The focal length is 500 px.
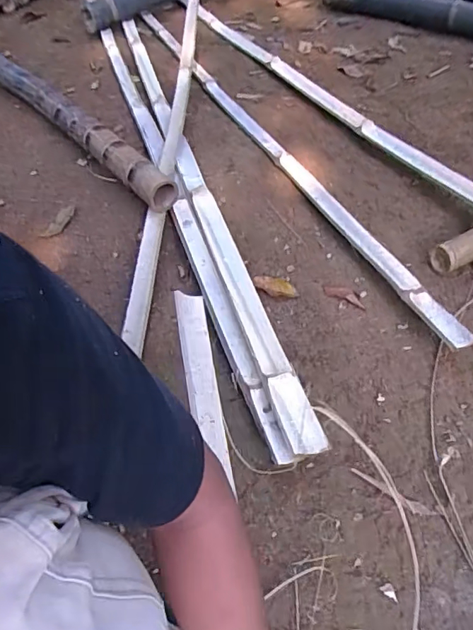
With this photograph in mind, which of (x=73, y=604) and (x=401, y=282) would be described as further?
(x=401, y=282)

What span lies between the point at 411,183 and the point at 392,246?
0.792 feet

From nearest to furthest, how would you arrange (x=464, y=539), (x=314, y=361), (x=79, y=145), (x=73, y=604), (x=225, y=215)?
(x=73, y=604), (x=464, y=539), (x=314, y=361), (x=225, y=215), (x=79, y=145)

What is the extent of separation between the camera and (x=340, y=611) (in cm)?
63.1

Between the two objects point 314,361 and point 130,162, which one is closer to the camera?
point 314,361

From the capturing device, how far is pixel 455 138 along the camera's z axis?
4.644 ft

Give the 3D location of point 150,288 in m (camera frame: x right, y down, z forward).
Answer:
(-0.177, -0.053, 1.024)

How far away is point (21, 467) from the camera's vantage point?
8.28 inches

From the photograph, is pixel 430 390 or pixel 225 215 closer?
pixel 430 390

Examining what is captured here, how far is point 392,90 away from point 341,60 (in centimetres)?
30.1

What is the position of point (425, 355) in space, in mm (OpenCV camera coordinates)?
(332, 73, 904)

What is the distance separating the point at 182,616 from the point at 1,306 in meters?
0.28

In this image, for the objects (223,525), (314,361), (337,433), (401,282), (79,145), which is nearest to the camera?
(223,525)

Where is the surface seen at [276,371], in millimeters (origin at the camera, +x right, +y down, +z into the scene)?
(61, 88, 785)

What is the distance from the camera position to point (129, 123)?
1.44 metres

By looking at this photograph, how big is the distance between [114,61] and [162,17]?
511 millimetres

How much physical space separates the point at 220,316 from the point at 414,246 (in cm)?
45.8

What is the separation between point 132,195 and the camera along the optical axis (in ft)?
3.93

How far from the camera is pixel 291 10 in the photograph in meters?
2.19

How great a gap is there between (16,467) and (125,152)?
1.06 meters

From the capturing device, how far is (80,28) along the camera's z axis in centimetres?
204.4

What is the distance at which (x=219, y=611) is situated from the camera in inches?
13.68

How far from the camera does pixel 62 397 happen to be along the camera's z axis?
19.3 centimetres
